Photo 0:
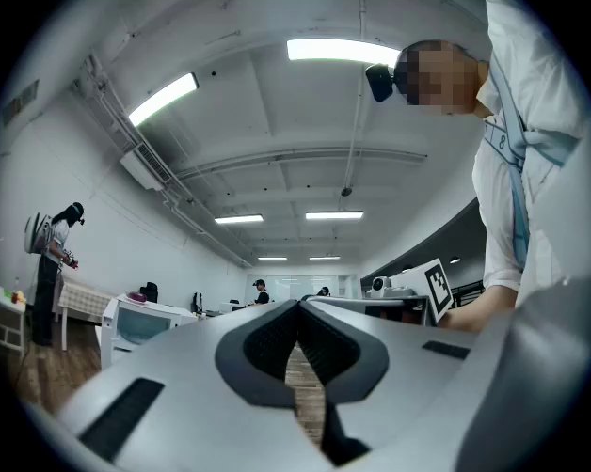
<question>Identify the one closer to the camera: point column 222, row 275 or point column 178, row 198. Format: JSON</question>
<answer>{"value": "point column 178, row 198"}</answer>
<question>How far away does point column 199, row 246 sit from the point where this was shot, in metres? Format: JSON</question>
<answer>{"value_m": 4.13}</answer>
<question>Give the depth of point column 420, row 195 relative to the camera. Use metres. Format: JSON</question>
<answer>{"value_m": 2.47}</answer>
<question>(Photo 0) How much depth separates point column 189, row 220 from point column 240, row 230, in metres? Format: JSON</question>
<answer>{"value_m": 2.48}</answer>
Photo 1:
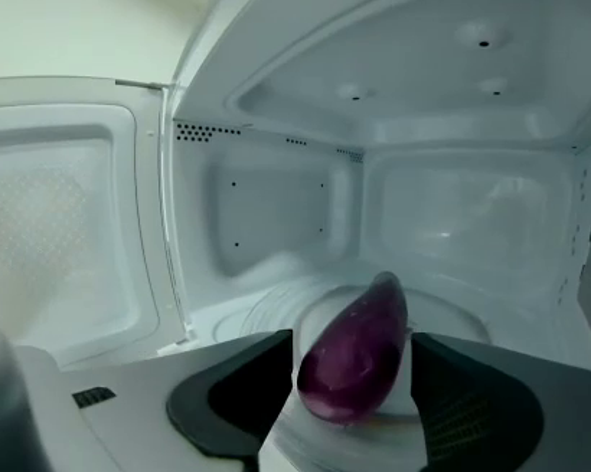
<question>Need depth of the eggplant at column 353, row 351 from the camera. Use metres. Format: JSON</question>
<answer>{"value_m": 0.08}</answer>
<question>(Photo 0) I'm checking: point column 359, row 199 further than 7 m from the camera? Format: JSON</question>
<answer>{"value": false}</answer>
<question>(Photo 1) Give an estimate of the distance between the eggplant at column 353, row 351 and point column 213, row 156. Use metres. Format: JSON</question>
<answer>{"value_m": 0.23}</answer>
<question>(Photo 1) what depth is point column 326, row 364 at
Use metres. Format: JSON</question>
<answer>{"value_m": 0.08}</answer>
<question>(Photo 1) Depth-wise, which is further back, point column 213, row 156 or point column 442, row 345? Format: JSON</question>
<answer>{"value": "point column 213, row 156"}</answer>
